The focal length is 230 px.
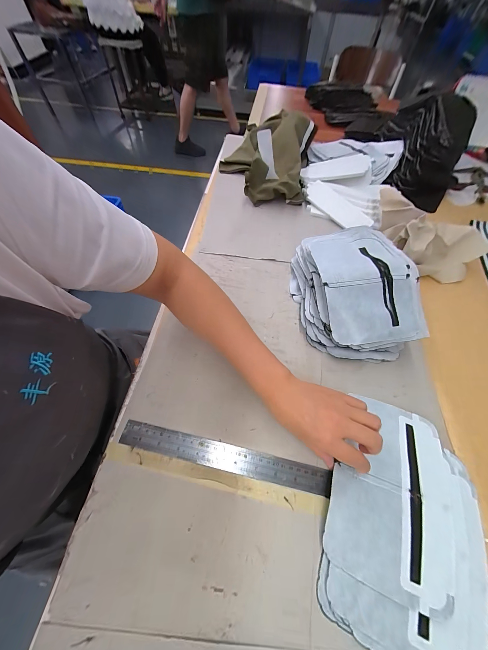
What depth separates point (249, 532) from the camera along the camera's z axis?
10.44 inches

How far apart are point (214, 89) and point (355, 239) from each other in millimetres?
2446

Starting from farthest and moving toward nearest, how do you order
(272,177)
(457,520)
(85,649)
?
(272,177) → (457,520) → (85,649)

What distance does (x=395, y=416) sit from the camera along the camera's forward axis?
0.33 metres

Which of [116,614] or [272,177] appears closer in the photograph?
[116,614]

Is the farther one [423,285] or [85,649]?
[423,285]

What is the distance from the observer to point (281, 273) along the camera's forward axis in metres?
0.46

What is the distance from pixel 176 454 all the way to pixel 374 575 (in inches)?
9.71

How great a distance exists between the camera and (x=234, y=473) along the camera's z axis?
0.954 ft

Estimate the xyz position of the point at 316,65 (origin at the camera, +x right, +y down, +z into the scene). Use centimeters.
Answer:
(61.1, -220.1, 186.1)

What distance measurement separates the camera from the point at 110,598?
231 mm

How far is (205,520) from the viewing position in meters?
0.27

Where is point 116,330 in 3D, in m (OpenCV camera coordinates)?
(-0.254, 0.010, 0.454)

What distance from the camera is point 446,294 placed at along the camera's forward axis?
45.5 centimetres

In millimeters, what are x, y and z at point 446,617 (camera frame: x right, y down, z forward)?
(196, 281, 227)

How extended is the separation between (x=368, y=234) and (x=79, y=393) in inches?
18.99

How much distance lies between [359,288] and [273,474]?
28.6 cm

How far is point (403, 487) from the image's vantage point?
27.9 cm

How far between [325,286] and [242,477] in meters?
0.28

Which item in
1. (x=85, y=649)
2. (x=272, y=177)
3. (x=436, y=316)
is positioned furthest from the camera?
(x=272, y=177)

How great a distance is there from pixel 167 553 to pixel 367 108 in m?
1.28

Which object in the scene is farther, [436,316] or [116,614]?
[436,316]

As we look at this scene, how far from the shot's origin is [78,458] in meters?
0.25
